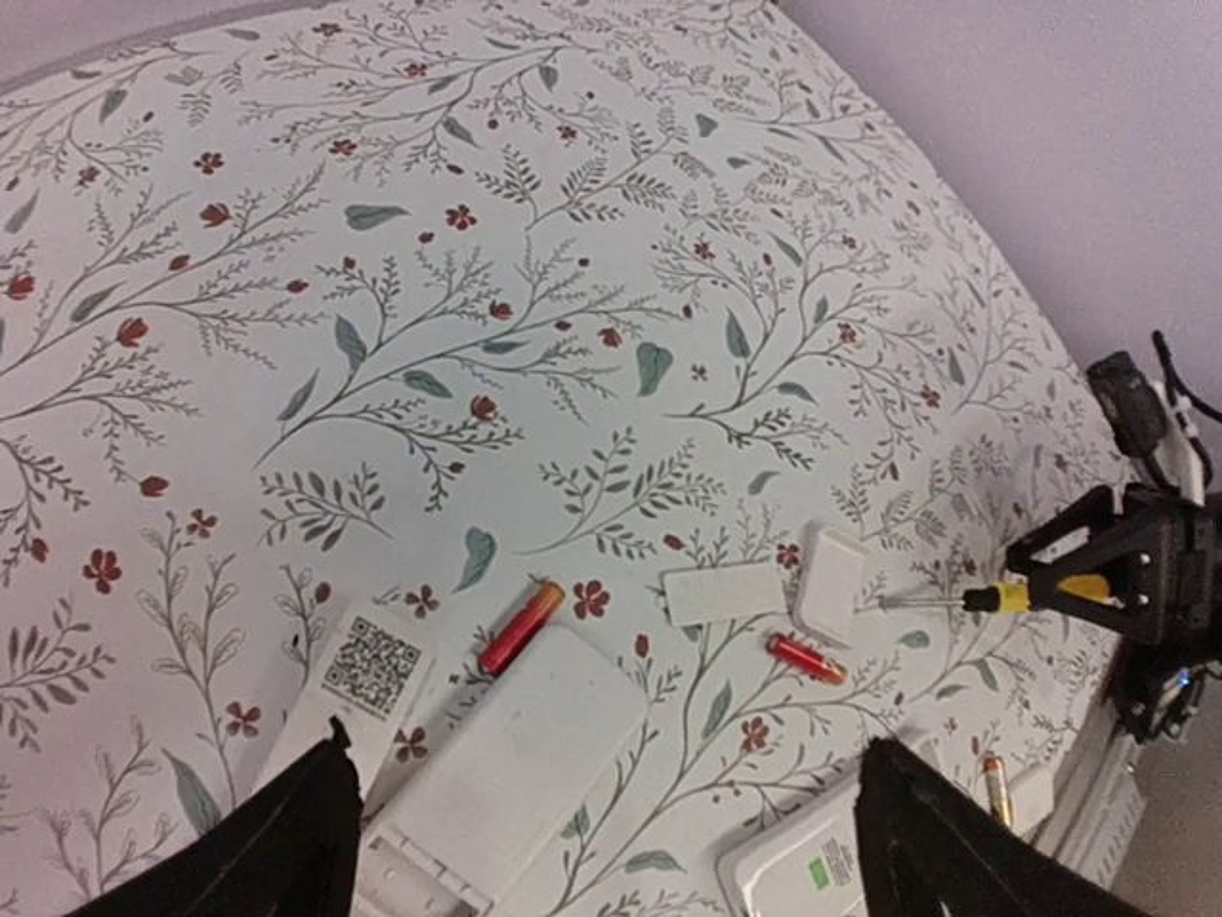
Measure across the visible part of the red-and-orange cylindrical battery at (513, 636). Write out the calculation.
Real size: about 4.2 cm
Opposite edges: (485, 670), (556, 587)
Apparent size = sqrt((556 - 485)^2 + (670 - 587)^2) = 109 px
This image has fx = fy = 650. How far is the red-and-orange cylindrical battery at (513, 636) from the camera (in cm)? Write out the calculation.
Depth = focal length * real size / apparent size = 650 * 4.2 / 109 = 25.0 cm
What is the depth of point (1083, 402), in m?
0.497
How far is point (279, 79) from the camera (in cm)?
31.3
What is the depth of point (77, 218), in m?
0.236
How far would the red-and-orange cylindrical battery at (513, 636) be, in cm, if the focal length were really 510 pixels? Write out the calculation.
Depth = focal length * real size / apparent size = 510 * 4.2 / 109 = 19.7 cm
